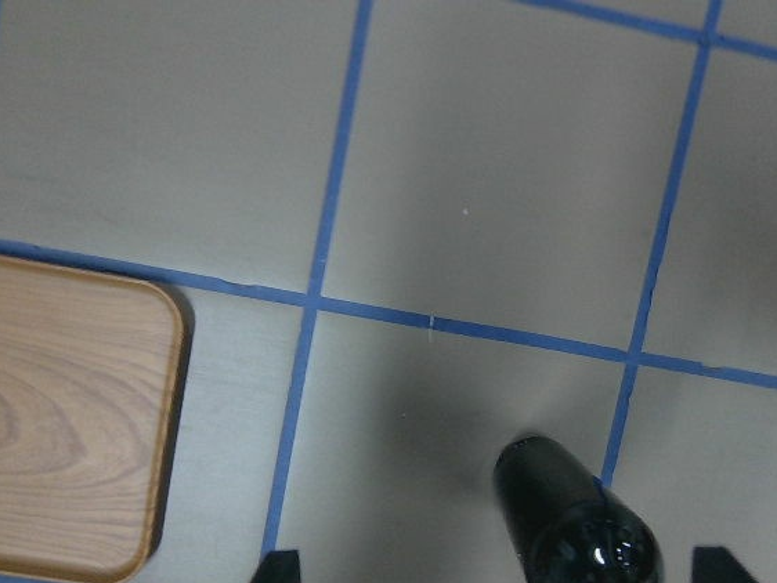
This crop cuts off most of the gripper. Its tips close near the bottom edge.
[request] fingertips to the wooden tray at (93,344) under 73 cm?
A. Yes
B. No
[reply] A
